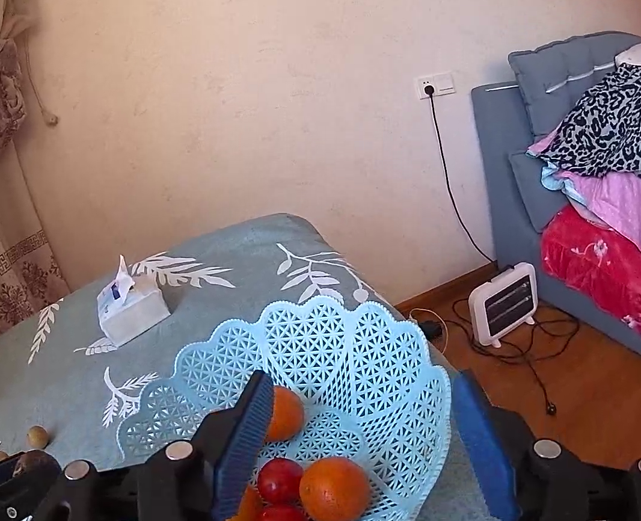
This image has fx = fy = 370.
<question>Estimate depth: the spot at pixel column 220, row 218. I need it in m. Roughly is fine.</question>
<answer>1.24 metres</answer>
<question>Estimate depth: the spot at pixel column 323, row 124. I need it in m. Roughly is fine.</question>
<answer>1.24 metres</answer>
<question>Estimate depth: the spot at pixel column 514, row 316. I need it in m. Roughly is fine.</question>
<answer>1.24 metres</answer>
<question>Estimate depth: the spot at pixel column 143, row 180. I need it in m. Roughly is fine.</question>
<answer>1.13 metres</answer>
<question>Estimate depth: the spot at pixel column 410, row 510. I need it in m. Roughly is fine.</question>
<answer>0.12 metres</answer>
